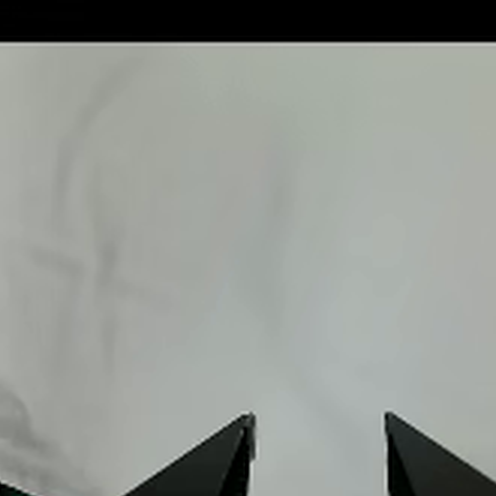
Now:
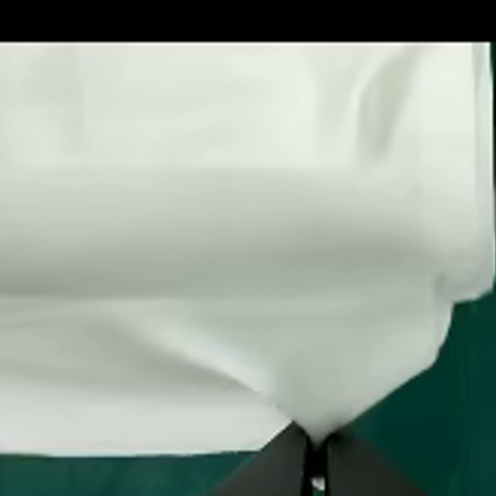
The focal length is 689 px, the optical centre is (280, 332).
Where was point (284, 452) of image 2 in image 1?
on the gripper
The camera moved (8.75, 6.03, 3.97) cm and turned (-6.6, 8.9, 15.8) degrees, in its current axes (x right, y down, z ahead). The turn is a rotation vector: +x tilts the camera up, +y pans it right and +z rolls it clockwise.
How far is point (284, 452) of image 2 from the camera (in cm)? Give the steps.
In image 1: it moves with the camera, so can't triangulate
Depth ≈ 14.1 cm
